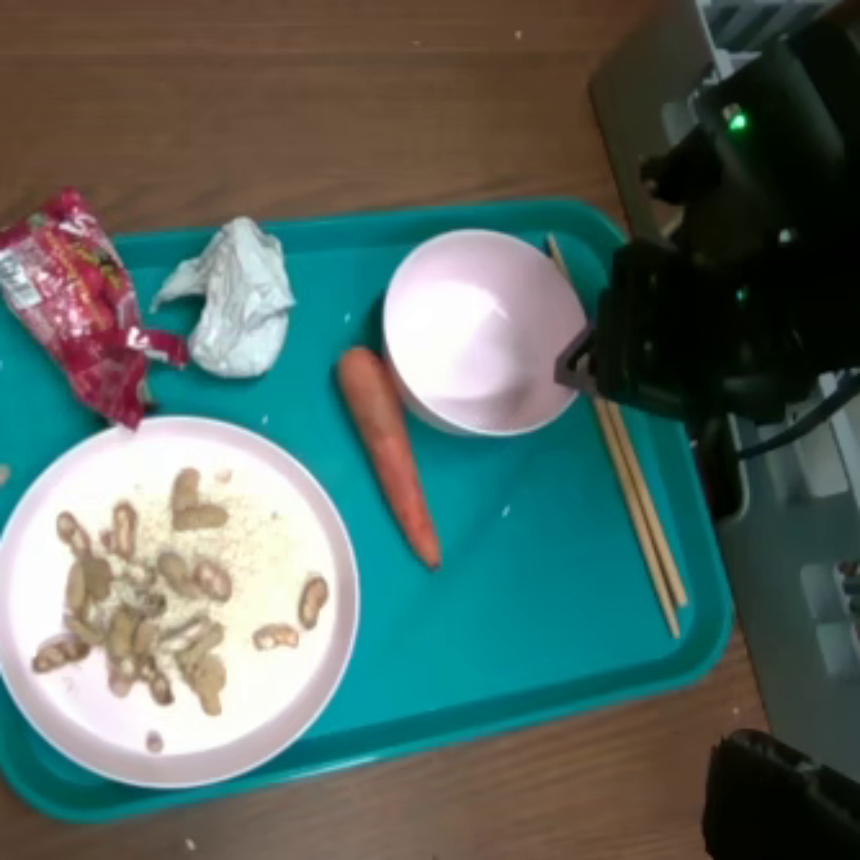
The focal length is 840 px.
[request] If the carrot were moved halfway toward the red wrapper, would it then be right of the red wrapper in the camera's view?
[reply] yes
[request] Sweeping your eyes across the image from right to left, which do you reach first, the carrot or the red wrapper?
[reply] the carrot
